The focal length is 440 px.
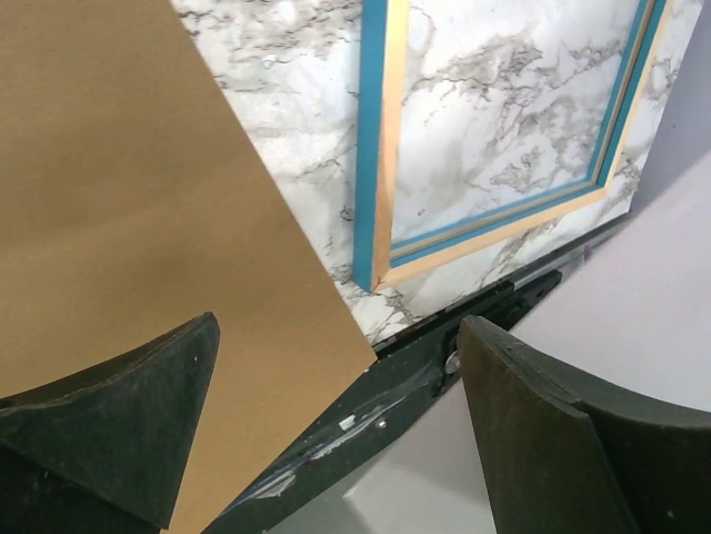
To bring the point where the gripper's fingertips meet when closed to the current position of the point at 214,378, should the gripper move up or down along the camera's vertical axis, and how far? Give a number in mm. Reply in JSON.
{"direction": "down", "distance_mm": 45}

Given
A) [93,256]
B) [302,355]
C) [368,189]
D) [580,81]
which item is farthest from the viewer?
[580,81]

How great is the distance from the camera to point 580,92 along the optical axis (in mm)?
389

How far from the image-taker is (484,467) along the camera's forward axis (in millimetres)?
120

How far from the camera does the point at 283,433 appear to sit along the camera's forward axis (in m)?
0.32

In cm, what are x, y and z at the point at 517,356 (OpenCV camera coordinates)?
(3.8, 2.0, 10.3)

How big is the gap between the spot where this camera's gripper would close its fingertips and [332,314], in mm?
155

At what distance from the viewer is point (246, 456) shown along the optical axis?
1.007ft

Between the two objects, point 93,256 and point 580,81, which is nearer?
point 93,256

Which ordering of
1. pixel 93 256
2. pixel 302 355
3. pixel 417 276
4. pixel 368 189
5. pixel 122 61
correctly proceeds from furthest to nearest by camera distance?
pixel 417 276
pixel 302 355
pixel 368 189
pixel 93 256
pixel 122 61

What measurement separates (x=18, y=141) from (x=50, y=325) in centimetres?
8.0

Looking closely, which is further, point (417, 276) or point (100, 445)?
point (417, 276)

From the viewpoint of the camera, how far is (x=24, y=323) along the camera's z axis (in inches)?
7.24

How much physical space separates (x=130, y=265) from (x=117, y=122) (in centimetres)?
6.4

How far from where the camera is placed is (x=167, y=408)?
110 millimetres

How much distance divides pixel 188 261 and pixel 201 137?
2.44 inches

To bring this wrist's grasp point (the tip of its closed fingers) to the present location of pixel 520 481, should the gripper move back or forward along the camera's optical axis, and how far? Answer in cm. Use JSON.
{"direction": "back", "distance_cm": 5.4}

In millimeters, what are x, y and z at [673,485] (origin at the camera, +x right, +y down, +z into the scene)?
(39, 27, 54)

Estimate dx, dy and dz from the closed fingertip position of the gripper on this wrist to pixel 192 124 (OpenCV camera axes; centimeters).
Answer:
(-6.7, -8.5, 4.3)

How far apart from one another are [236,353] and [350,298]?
3.56 inches

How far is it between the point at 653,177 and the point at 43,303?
2.223 ft

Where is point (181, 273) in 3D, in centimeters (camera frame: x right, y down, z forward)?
(-8.9, 0.0, 21.9)

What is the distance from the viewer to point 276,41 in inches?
7.98

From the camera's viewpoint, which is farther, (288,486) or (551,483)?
(288,486)

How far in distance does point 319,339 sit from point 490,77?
220 millimetres

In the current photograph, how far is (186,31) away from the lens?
176mm

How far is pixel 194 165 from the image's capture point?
0.20 m
